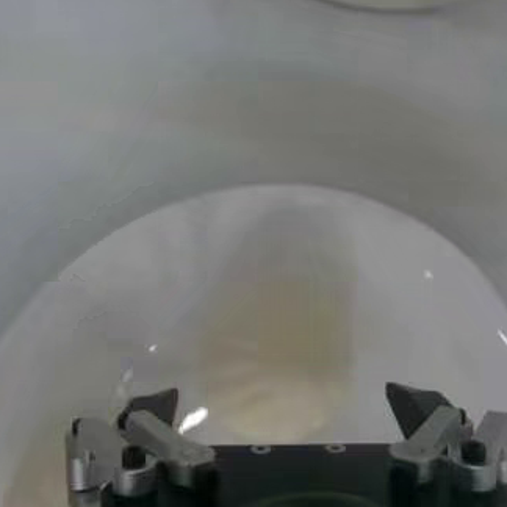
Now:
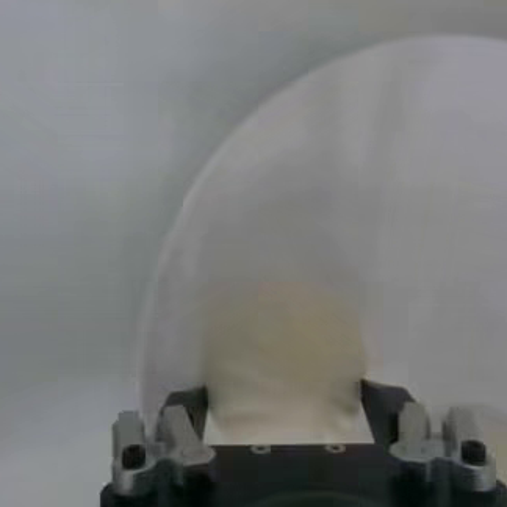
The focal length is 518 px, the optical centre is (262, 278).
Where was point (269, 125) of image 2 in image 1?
[103, 262]
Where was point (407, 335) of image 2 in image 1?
hidden
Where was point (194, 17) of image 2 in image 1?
[50, 136]
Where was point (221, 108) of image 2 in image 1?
[69, 229]
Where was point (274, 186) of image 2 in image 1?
[108, 318]
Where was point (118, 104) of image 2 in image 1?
out of view
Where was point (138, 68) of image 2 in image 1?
out of view
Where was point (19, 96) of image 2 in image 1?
out of view
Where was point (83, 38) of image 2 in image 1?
out of view
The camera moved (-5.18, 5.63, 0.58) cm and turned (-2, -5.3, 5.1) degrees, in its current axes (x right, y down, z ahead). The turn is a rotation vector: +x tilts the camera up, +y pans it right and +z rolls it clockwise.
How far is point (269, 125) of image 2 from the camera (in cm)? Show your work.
In image 1: (103, 262)
Lens distortion: small
Corrected for the turn = (103, 262) rotated by (2, 5.3, -5.1) degrees = (152, 256)
Shift in y = 256 − 125 = 131 px
Pixels from centre = 256 − 278 = -22 px
Depth = (focal length × move down − pixels from centre × move ahead) / shift = (518 × 5.63 − (-22) × 0.58) / 131 = (2916.34 − (-12.76)) / 131 = 2929.1 / 131 = 22.4 cm
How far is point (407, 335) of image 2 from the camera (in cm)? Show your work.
In image 1: hidden, so can't triangulate
Estimated depth ≈ 25.9 cm
